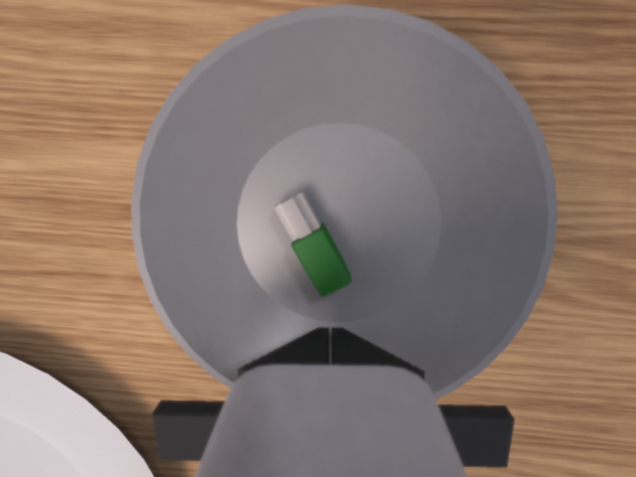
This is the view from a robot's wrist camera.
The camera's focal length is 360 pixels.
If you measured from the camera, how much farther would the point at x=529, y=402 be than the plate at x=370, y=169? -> 1.0in.
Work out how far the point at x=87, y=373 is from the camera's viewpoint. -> 6.7in.
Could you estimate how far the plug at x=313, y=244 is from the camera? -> 5.2in.
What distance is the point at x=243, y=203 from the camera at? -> 5.6in.
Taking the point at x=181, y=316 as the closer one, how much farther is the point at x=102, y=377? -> 1.4in.
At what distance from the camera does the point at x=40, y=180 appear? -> 5.9in.
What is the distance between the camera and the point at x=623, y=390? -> 6.2in.
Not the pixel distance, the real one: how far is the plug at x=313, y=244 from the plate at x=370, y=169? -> 1.4in.
